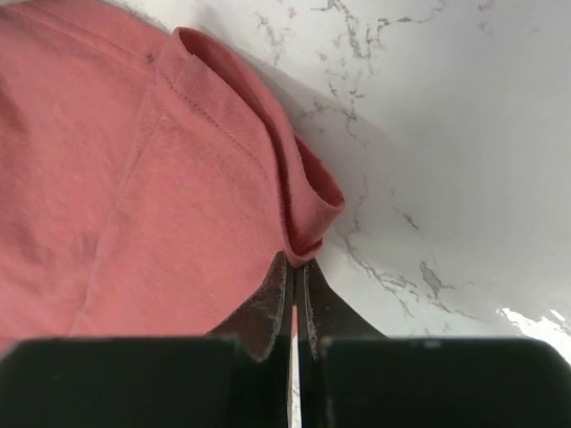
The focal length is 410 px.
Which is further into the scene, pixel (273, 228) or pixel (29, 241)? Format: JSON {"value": "pixel (29, 241)"}
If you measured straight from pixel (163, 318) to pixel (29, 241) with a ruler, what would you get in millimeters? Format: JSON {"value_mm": 135}
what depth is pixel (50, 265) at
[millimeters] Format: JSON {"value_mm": 290}
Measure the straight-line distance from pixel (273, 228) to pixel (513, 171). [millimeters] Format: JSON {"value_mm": 91}
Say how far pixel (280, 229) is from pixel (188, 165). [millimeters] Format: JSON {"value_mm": 57}
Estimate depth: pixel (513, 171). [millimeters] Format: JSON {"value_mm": 116}
